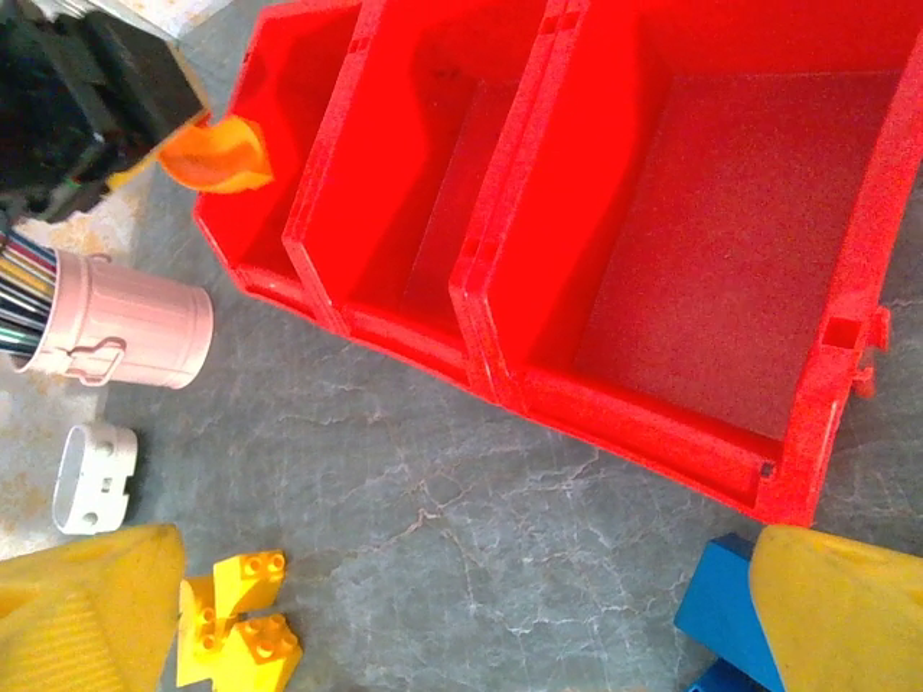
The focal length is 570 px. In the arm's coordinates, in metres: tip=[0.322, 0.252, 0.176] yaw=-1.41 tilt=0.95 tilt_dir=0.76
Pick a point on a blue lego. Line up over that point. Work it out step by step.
Blue lego: at (716, 613)
Going straight down, the gripper lands at: (727, 523)
Gap right in the picture ~ 0.002 m
Gap up in the picture ~ -0.027 m
Picture right, in the arm's axes = (cos(yaw), sin(yaw)) = (cos(-1.41), sin(-1.41)) = (0.160, -0.987)
Picture up, in the arm's axes = (-sin(yaw), cos(yaw)) = (0.987, 0.160)
Move = gap right * picture right + gap up * picture up = 0.002 * (0.160, -0.987) + (-0.027) * (0.987, 0.160) = (-0.026, -0.006) m
New position = tip + move = (0.322, 0.252) + (-0.026, -0.006) = (0.296, 0.246) m
Distance to move = sqrt((-0.026)**2 + (-0.006)**2) = 0.027 m
Lined up before moving (within 0.02 m)? 0.027 >= 0.02, so no
